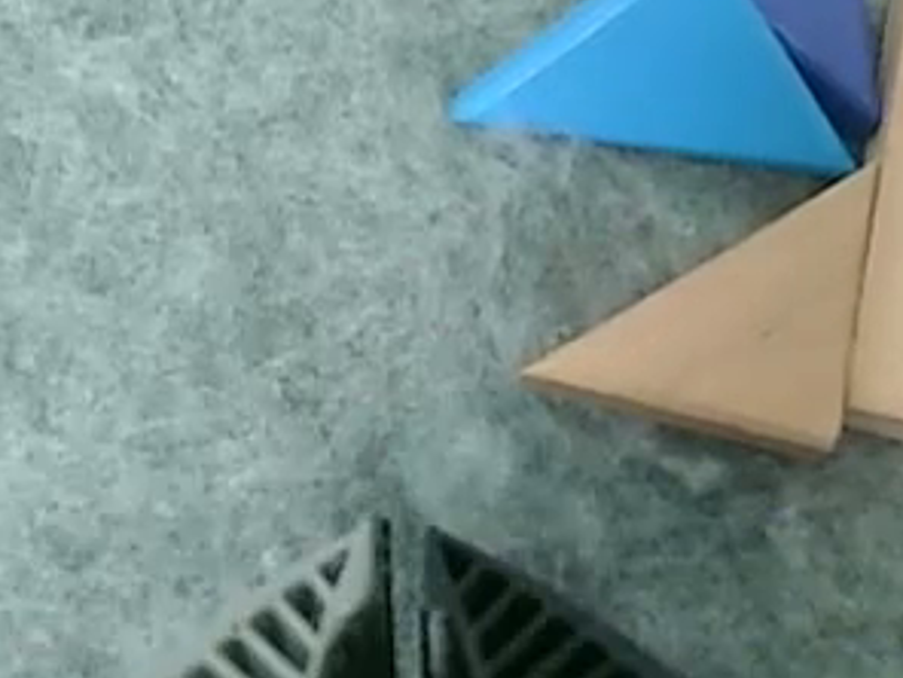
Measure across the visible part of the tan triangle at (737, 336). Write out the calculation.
True span ≈ 2.4 cm
Endpoints: (697, 268), (805, 452)
Span in the image = √((805 − 697)² + (452 − 268)²) = 213 px
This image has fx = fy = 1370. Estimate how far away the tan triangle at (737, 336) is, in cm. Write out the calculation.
Distance from the camera = focal length × true span / span in the image = 1370 × 2.4 / 213 = 15.4 cm
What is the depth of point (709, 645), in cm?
14.9
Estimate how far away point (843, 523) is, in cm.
15.3
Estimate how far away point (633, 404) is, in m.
0.15
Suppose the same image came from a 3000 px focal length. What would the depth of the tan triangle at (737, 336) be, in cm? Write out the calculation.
Distance from the camera = focal length × true span / span in the image = 3000 × 2.4 / 213 = 33.8 cm
